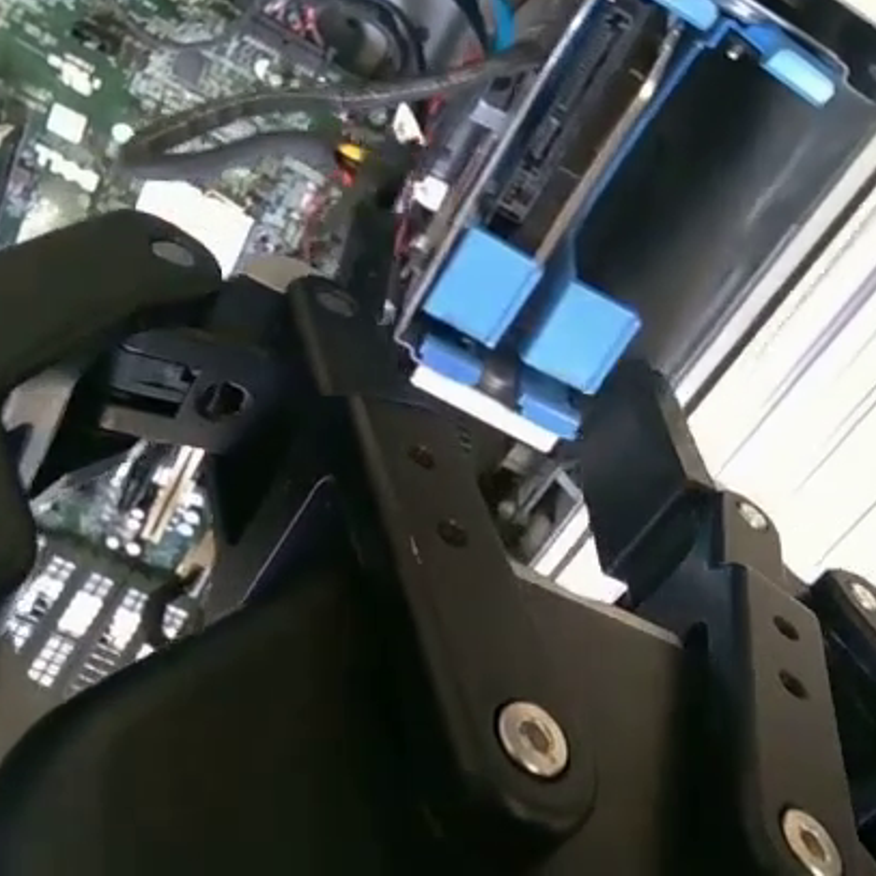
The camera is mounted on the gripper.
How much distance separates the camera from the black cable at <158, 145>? 6.9 in
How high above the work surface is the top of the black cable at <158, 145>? 7.6 in
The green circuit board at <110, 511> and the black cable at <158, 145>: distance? 11.7 in
